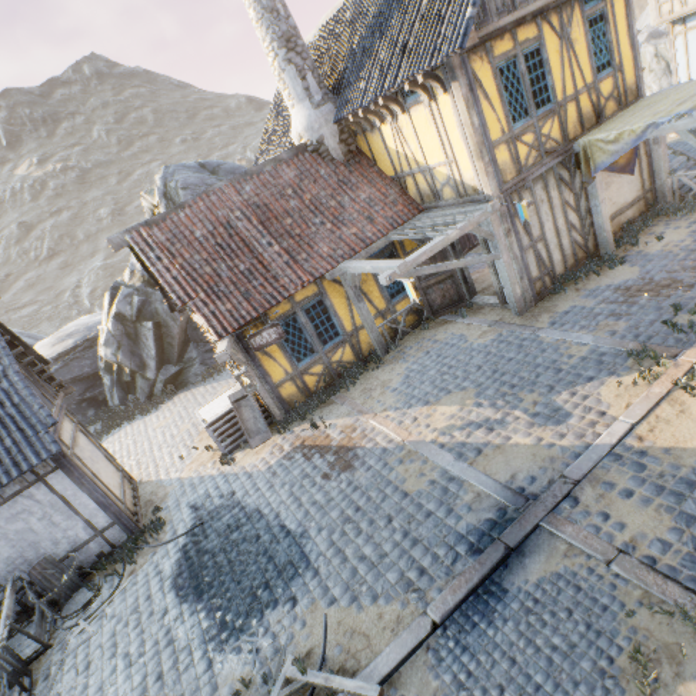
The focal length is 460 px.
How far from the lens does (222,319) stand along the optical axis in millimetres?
11056

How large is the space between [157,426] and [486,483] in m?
13.0

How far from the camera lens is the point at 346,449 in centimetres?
995

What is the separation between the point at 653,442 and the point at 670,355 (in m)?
2.23

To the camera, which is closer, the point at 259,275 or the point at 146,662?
the point at 146,662

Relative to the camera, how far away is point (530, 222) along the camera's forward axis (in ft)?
33.2

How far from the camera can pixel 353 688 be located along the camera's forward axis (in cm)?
521

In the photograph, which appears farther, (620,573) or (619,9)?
(619,9)

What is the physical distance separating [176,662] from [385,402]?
6440 millimetres

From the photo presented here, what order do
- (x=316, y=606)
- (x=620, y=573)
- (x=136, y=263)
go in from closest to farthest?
(x=620, y=573) → (x=316, y=606) → (x=136, y=263)

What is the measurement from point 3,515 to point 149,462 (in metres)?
4.77

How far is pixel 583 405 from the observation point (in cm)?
777

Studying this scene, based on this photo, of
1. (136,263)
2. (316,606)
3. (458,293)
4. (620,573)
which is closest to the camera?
(620,573)

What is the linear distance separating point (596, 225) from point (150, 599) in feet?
44.0

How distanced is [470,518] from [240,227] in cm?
907

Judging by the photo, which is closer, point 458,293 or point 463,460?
point 463,460

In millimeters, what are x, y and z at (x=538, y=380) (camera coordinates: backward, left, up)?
(-8942, -3830, -681)

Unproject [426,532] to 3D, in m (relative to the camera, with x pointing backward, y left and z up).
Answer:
(-6.97, -1.25, -2.93)

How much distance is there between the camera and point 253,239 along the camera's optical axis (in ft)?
39.3

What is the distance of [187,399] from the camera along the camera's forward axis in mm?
17661

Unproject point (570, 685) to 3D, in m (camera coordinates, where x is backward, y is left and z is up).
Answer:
(-4.40, -2.34, -3.53)

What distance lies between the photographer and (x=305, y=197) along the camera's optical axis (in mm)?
12909

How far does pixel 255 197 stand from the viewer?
12.7 metres
